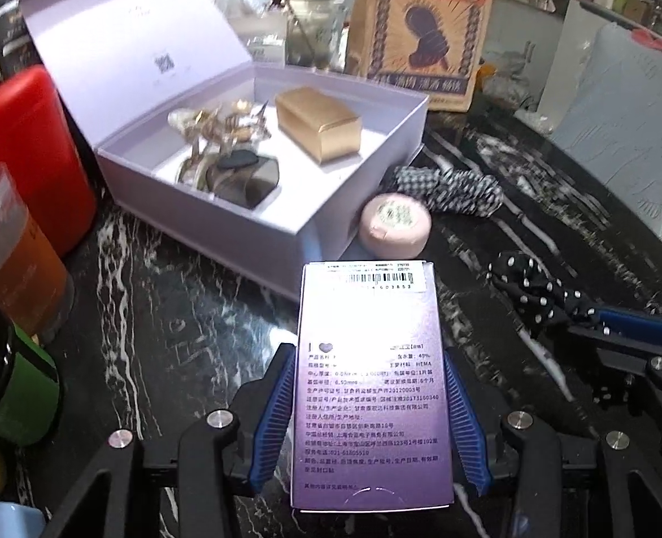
Estimate the distance between the camera and the point at column 170, row 452. Measure in cm. Answer in a sentence.
The distance from the camera to the point at column 170, row 452 is 7.1 cm.
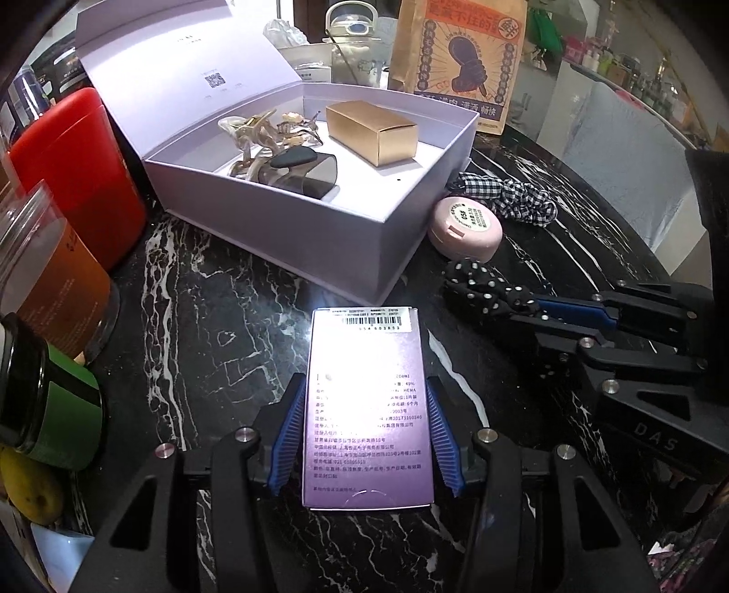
Estimate the distance between the camera and the point at column 488, row 353. Measure in cm. Answer in a sentence.
The distance from the camera to the point at column 488, row 353 is 13.9 cm.
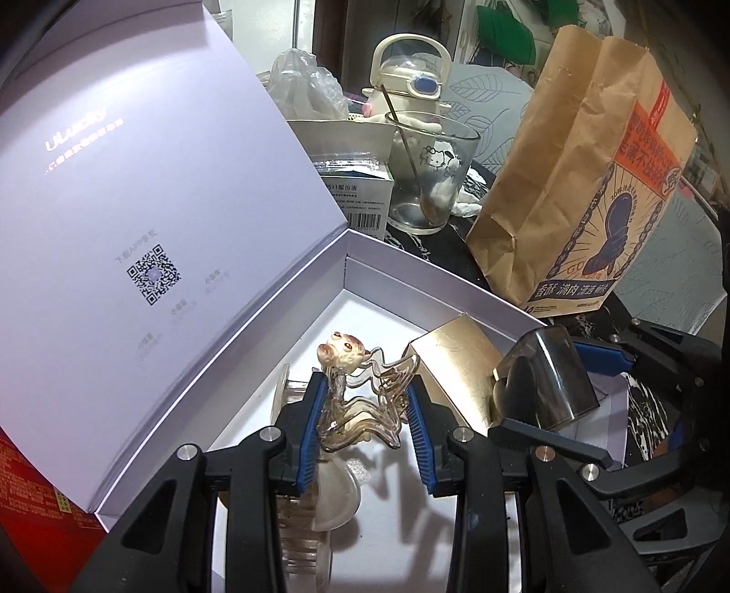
Estimate the distance between the camera and the point at column 451, row 167. Measure in cm. Answer in a sentence.
The distance from the camera to the point at column 451, row 167 is 21.4 cm.
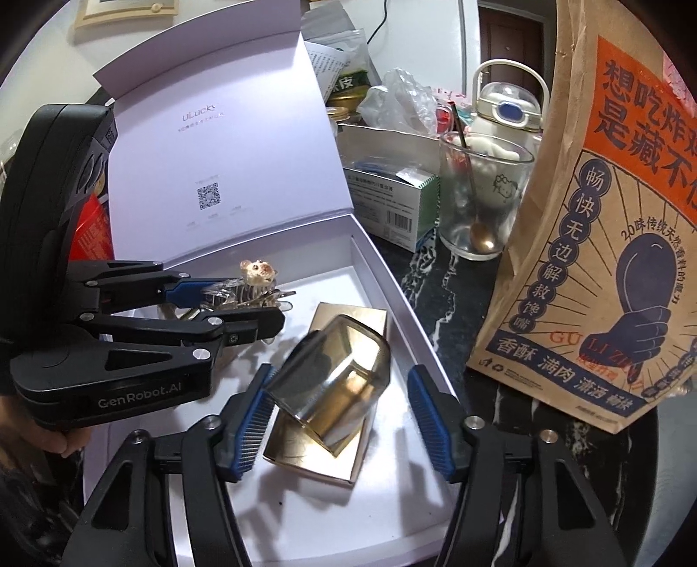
Estimate the distance between the camera and the point at column 476, row 181. Measure in cm. Answer in a sentence.
The distance from the camera to the point at column 476, row 181 is 18.8 cm.
